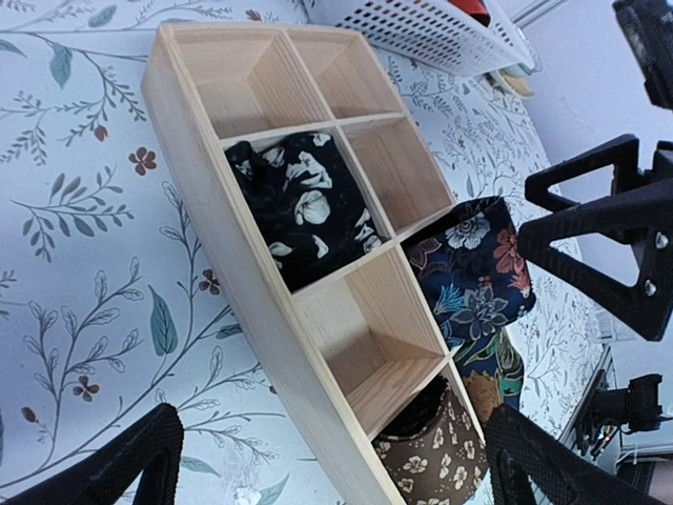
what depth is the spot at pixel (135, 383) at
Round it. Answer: 6 in
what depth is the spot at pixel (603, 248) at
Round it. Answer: 23 in
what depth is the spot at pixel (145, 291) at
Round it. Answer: 6 in
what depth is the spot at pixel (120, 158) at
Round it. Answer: 7 in
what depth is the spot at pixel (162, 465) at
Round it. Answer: 3 in
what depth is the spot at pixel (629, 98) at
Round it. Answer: 20 in
